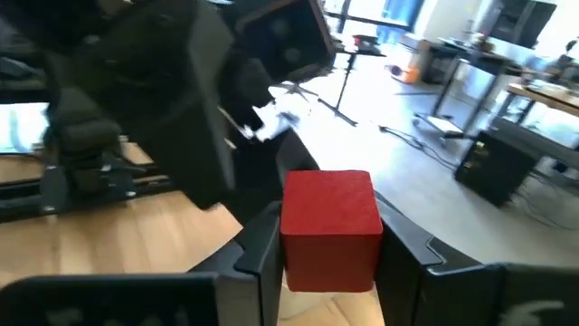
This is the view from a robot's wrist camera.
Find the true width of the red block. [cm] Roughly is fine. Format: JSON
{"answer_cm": 3}
